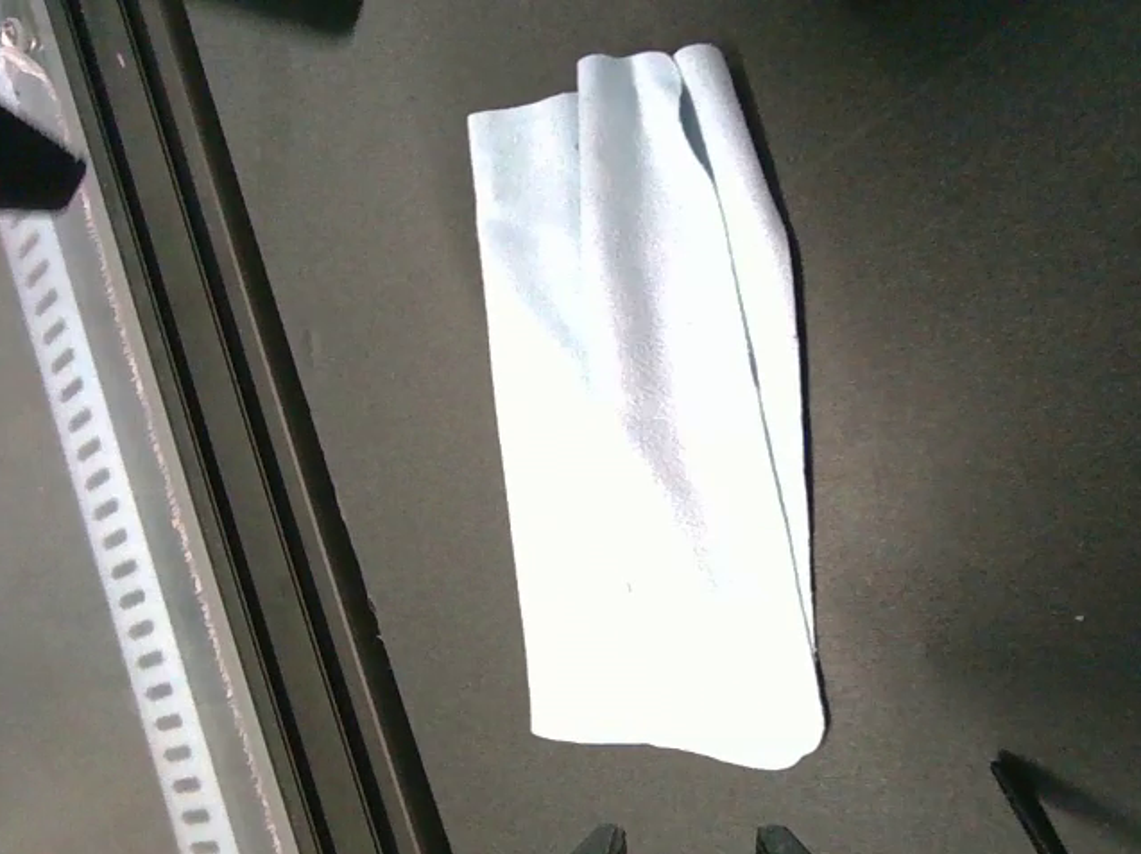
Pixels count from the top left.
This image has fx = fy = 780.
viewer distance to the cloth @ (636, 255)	14.8 centimeters.
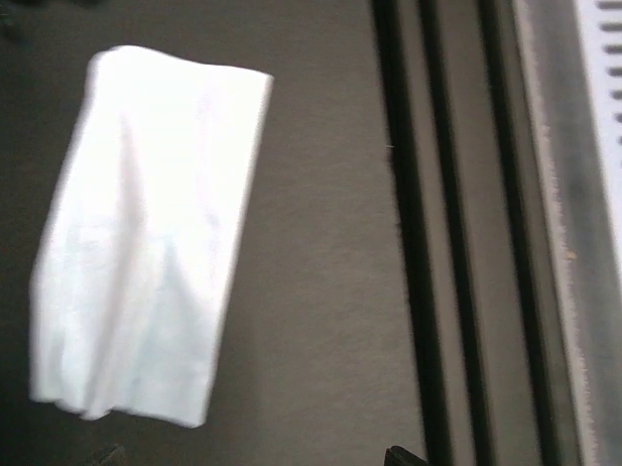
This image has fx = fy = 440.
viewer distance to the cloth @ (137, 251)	16.1 centimeters.
